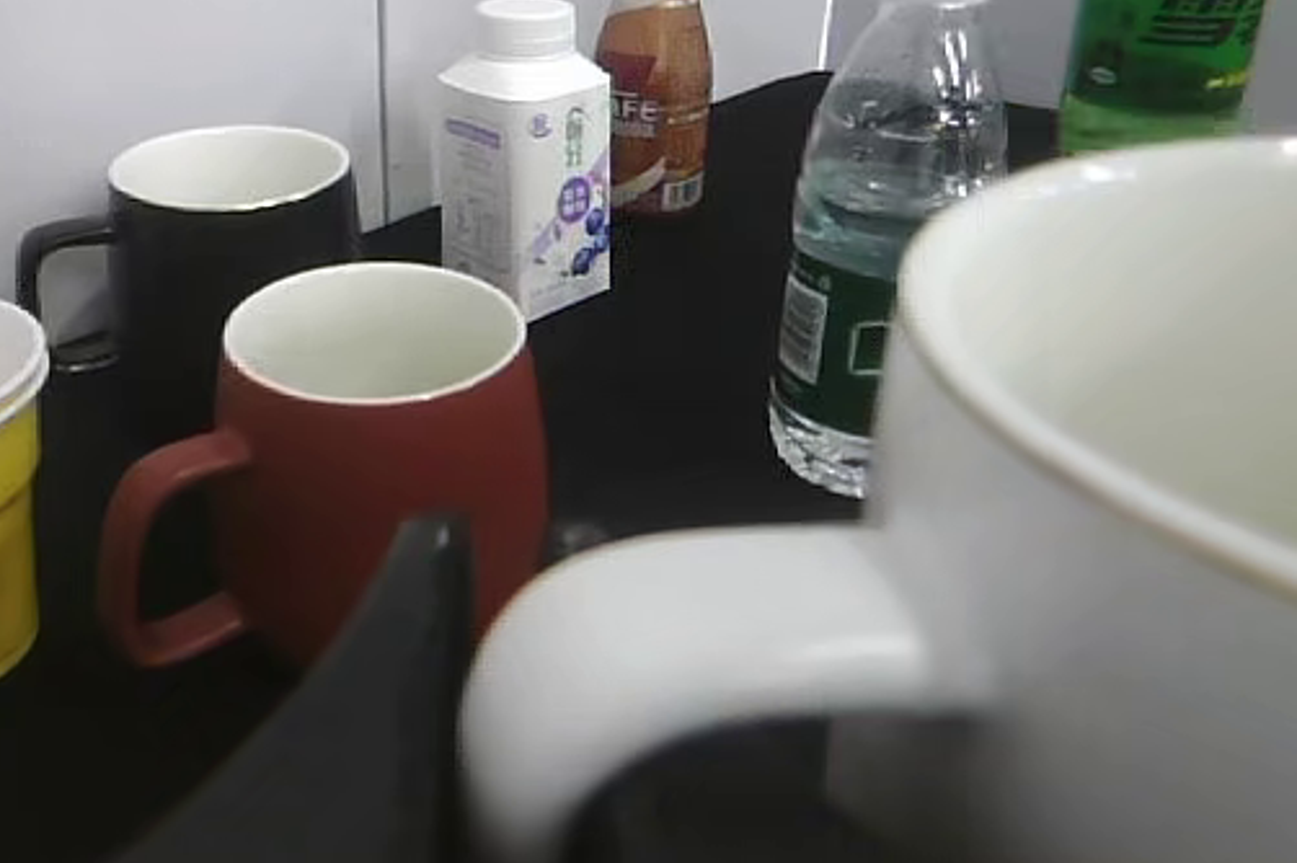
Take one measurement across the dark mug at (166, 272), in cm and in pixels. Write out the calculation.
Physical span: about 11.6 cm
Edges: (81, 370), (292, 129)
Span in the image = sqrt((292 - 81)^2 + (370 - 129)^2) = 320 px
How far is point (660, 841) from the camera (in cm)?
6.8
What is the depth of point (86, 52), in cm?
46.7
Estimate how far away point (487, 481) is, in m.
0.299
